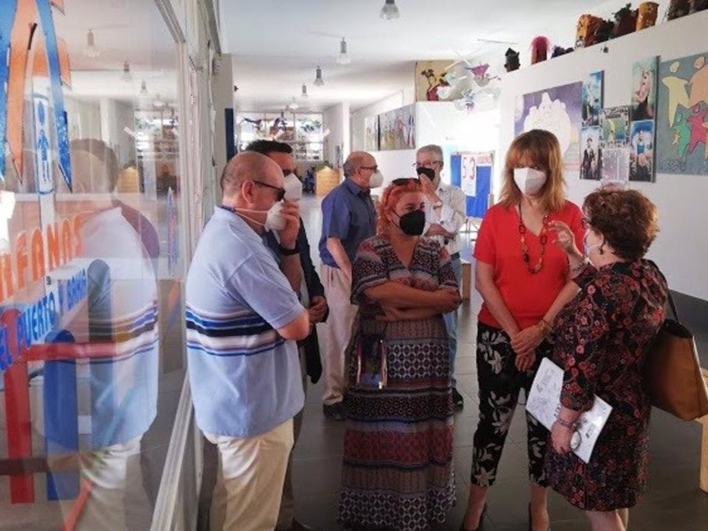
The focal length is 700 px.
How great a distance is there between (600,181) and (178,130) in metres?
6.22

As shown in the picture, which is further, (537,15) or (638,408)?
(537,15)

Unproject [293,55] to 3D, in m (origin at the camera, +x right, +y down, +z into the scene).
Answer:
(-1.19, -4.17, 13.89)

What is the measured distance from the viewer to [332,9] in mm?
9448

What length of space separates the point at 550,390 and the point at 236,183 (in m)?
1.19

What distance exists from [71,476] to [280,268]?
4.48ft

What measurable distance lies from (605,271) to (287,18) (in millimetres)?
9111

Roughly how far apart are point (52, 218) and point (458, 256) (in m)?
3.90

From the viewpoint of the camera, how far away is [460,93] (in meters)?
12.3

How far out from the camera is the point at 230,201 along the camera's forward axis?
7.14ft

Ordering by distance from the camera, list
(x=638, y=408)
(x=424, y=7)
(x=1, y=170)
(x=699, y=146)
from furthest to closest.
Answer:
(x=424, y=7) → (x=699, y=146) → (x=638, y=408) → (x=1, y=170)

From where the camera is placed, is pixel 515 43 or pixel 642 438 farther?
pixel 515 43

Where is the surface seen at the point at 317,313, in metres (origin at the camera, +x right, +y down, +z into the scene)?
(-0.14, 0.18, 2.59)

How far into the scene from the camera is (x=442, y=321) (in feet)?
8.67

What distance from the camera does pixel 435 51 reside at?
13.0m

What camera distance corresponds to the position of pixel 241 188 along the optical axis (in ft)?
7.09

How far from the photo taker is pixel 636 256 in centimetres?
202

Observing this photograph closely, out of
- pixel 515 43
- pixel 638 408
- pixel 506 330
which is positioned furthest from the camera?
pixel 515 43

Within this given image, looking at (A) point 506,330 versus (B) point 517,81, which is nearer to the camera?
(A) point 506,330

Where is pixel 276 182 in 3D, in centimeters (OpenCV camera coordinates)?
(-24, -26, 221)

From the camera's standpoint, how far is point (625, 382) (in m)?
2.05

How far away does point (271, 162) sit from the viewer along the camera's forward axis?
2.22 metres

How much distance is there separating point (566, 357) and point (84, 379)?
4.56ft
